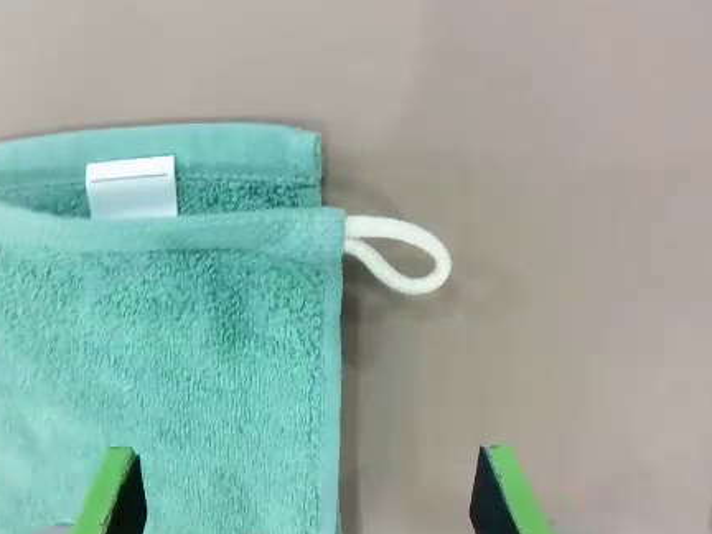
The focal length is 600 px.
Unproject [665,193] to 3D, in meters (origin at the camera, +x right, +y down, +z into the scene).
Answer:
(0.099, -0.023, 0.173)

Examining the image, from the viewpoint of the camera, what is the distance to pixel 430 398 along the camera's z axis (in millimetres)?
193

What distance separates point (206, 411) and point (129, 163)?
8.4 cm

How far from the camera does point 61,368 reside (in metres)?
0.190

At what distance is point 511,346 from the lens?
0.188 m

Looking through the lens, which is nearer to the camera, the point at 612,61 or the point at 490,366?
the point at 612,61

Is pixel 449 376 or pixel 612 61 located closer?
pixel 612 61

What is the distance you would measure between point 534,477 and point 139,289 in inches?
5.90

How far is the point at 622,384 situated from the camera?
18.8cm

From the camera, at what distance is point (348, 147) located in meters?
0.176

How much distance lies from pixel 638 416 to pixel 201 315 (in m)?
0.152

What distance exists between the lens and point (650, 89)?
0.544ft

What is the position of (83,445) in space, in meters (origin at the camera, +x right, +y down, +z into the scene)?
(-0.099, 0.065, 0.196)

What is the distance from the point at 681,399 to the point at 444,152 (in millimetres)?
121

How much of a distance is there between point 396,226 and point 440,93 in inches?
1.65

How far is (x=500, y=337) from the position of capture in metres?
0.187

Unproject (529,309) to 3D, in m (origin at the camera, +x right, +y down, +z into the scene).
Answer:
(0.055, 0.013, 0.184)

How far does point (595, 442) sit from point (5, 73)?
24.3cm

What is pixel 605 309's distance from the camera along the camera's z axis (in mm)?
183

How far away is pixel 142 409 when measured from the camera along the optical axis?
0.190 m
